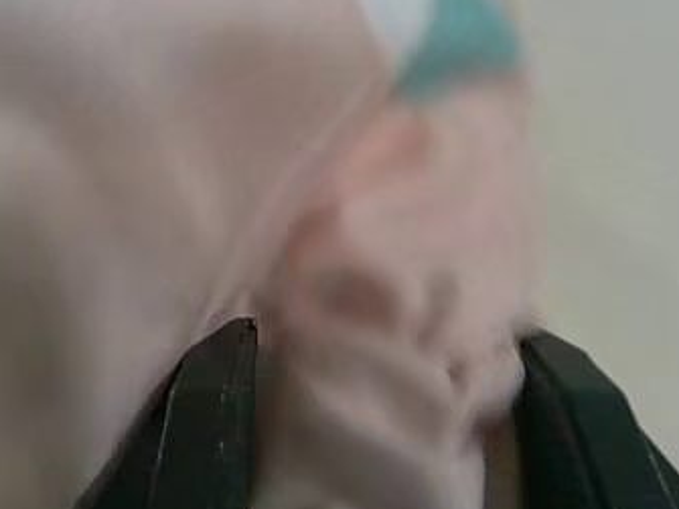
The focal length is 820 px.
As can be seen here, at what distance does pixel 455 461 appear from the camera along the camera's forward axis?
87mm

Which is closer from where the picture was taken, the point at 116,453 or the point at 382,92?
the point at 116,453

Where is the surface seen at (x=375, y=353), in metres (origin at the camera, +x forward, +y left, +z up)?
(0.093, -0.004, -0.011)

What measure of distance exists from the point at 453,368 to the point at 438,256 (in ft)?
0.06

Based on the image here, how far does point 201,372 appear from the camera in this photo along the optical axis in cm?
8.6

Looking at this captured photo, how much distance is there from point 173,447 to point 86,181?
3.2 cm

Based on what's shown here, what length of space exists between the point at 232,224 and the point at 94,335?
0.02 meters

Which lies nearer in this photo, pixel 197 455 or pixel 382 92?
pixel 197 455

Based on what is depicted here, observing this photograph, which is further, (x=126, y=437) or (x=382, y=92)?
(x=382, y=92)

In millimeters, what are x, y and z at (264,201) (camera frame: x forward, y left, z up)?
(103, 10, 7)

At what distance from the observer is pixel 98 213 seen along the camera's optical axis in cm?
9.1

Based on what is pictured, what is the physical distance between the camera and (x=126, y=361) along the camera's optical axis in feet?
0.30

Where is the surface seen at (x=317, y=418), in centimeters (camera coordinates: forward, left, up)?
(9.0, 0.3, -1.8)

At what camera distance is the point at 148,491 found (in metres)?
0.07

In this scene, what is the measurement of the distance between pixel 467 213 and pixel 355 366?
0.03 metres

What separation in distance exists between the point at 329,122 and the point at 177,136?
0.02m

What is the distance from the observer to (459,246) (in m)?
0.11

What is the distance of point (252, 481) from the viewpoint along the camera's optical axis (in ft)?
0.28

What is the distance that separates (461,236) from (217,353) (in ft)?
0.13

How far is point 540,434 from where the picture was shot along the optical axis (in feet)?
0.29

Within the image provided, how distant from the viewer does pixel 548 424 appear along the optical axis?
3.36 inches
